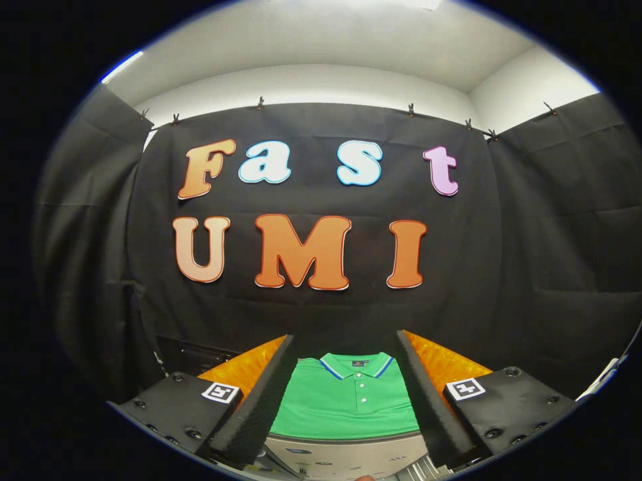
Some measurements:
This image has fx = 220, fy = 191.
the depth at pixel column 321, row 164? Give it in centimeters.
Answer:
Approximately 79.2 cm.
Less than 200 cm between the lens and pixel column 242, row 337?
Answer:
Yep.
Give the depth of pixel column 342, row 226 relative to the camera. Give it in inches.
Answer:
Roughly 29.4 in.
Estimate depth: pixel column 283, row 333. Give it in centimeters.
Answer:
Maybe 71.6 cm.
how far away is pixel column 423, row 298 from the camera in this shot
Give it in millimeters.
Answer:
Looks like 728 mm.
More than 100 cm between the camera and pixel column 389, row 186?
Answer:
Nope.
